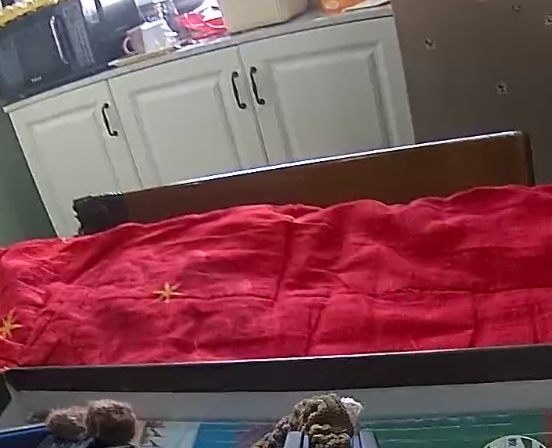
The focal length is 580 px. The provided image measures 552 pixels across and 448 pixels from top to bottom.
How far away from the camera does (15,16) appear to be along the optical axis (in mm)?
1747

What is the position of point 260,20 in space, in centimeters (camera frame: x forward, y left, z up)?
(163.8, 5.3, 59.7)

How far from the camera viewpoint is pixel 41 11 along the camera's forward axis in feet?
5.60

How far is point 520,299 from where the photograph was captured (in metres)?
0.28

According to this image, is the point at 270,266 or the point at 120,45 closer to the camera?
the point at 270,266

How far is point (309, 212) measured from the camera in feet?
1.39

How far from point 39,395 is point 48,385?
10 millimetres

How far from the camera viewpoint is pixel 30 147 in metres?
1.95

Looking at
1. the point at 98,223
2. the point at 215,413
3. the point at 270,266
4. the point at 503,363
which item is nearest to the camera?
the point at 503,363

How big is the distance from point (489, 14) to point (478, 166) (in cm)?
74.2

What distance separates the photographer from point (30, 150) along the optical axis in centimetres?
196.2

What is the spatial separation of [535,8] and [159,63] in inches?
42.25

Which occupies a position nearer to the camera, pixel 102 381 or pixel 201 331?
pixel 102 381

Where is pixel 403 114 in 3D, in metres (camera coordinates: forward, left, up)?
(1.550, -0.342, 0.304)

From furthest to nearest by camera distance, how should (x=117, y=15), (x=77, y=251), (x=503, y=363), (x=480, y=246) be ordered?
(x=117, y=15)
(x=77, y=251)
(x=480, y=246)
(x=503, y=363)

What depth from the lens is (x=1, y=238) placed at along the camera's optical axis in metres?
2.06

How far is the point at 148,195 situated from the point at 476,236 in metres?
0.37

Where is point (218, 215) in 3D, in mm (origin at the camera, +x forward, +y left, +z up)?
(450, 44, 7)

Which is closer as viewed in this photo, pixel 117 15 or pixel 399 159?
pixel 399 159

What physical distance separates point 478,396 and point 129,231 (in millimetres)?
342

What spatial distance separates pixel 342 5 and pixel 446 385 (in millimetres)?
1555

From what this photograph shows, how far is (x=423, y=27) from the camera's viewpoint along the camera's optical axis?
1100 mm

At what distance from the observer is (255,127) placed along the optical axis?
1690 mm
